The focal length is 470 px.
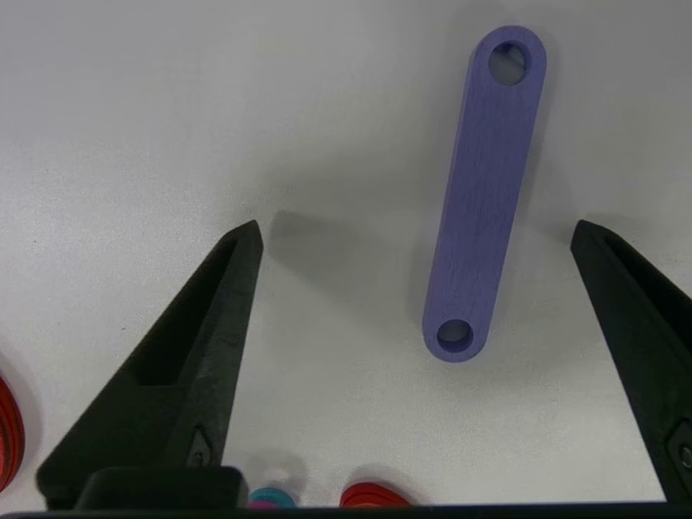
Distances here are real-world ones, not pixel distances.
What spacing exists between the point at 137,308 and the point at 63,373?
1.35 inches

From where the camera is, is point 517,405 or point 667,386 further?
point 517,405

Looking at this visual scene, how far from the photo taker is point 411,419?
0.144 m

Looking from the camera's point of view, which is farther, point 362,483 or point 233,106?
point 362,483

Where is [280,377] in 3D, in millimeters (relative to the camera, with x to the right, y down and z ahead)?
(-19, 36, 145)

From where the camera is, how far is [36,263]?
0.469ft

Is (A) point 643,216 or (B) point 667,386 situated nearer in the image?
(B) point 667,386

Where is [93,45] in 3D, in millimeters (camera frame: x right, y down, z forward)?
(-65, -56, 125)

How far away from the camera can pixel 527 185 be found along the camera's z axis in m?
0.122

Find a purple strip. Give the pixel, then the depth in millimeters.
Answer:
[483,195], 117 millimeters

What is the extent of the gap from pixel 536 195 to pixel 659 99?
3.9cm

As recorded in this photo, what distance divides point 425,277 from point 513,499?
0.082 m

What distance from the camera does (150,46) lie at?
12.4 cm

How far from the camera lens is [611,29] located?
11.1 centimetres

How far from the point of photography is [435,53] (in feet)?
0.383

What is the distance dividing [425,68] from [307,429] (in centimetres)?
11.2

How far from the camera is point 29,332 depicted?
14.9 centimetres

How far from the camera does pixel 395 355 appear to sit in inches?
5.47
